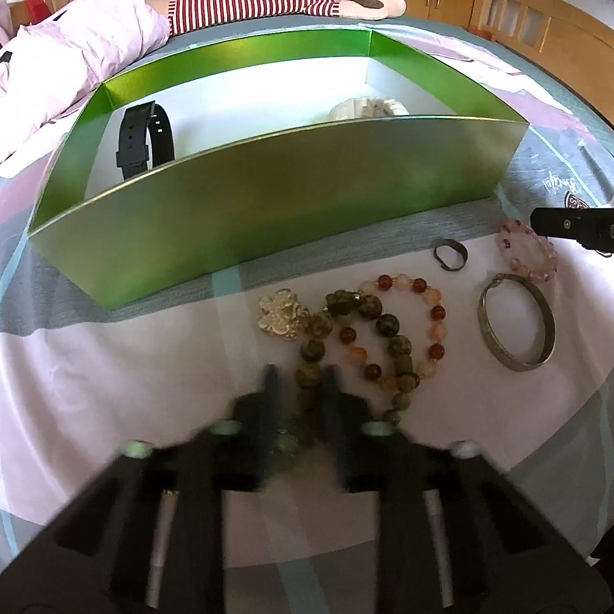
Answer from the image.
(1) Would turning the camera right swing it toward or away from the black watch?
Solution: Away from.
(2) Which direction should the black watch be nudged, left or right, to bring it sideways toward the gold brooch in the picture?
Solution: Right.
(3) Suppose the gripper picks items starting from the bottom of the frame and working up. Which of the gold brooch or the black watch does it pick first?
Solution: The gold brooch.
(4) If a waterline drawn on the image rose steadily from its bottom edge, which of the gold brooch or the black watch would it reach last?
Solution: The black watch.
